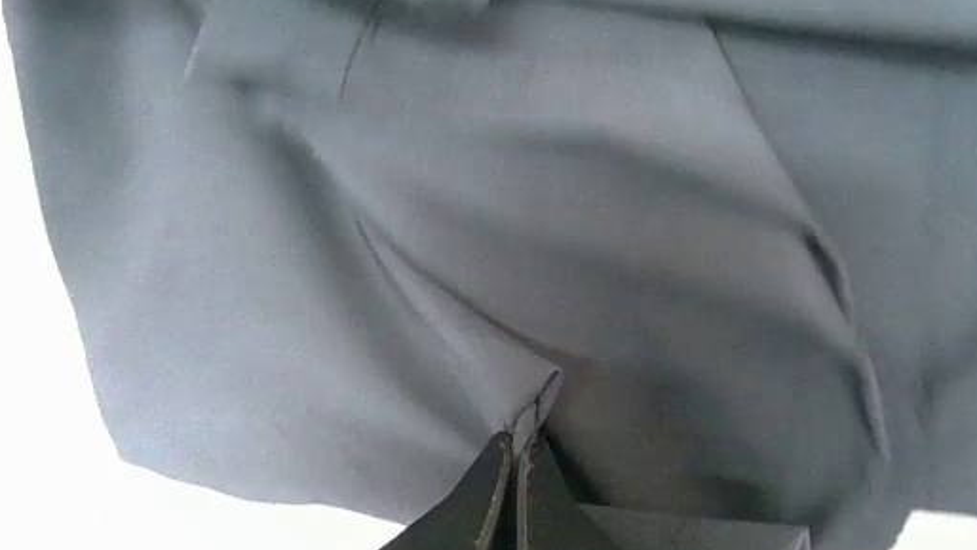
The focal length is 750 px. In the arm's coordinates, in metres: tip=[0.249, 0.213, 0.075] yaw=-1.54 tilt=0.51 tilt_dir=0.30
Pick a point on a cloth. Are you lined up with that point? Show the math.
Cloth: at (749, 200)
Where the gripper would land: (535, 408)
Gap right in the picture ≈ 0.042 m
Gap up in the picture ≈ 0.047 m
Picture right, in the arm's axes = (cos(yaw), sin(yaw)) = (cos(-1.54), sin(-1.54)) = (0.031, -1.000)
Picture up, in the arm's axes = (-sin(yaw), cos(yaw)) = (1.000, 0.031)
Move = gap right × picture right + gap up × picture up = 0.042 × (0.031, -1.000) + 0.047 × (1.000, 0.031) = (0.048, -0.041) m
Target = tip + move = (0.249, 0.213) + (0.048, -0.041) = (0.297, 0.172) m
Distance to move = √(0.048² + (-0.041)²) = 0.063 m
Lined up (within 0.02 m)? 0.063 ≥ 0.02, so no
